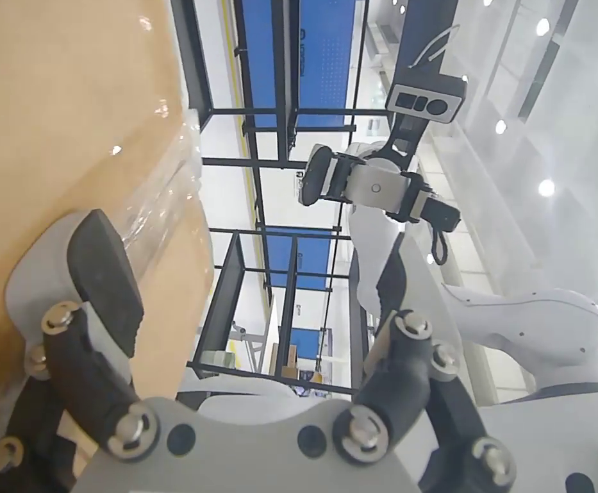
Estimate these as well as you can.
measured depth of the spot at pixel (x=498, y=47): 15.3 feet.
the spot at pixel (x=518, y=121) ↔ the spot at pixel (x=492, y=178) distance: 2.9 feet.
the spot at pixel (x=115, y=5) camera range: 0.3 feet.
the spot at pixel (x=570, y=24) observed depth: 12.0 feet.
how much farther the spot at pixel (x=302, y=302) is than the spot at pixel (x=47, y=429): 14.6 feet.
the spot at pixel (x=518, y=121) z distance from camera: 15.4 feet.
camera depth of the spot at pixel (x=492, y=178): 16.5 feet.
